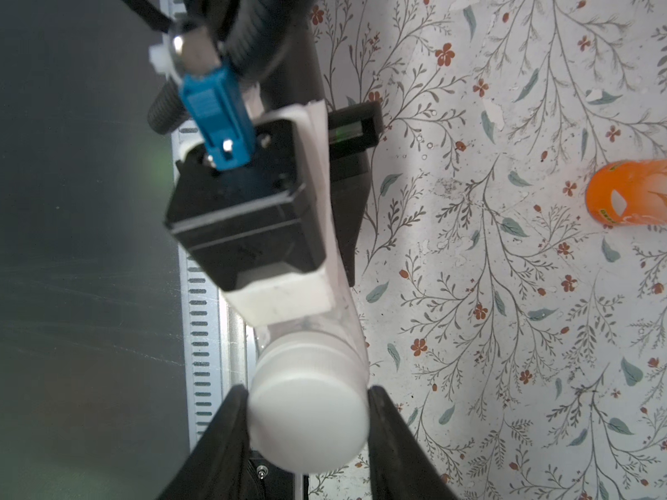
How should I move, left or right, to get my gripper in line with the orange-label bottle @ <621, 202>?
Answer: Right.
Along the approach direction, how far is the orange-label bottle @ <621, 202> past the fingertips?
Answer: ~18.2 cm.
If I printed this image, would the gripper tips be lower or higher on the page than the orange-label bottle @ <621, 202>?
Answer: Lower.
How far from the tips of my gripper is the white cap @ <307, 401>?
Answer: ~2.0 cm.
